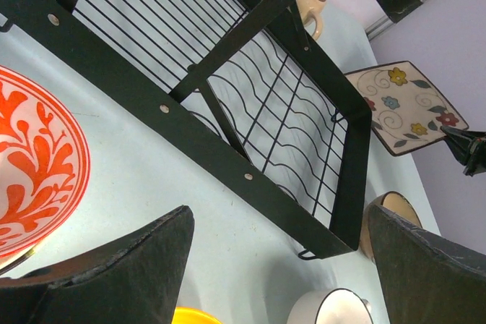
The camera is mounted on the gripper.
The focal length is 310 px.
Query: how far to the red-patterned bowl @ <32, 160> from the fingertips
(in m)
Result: 0.18 m
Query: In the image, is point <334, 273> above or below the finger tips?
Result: below
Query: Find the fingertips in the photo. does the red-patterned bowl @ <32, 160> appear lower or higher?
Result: higher
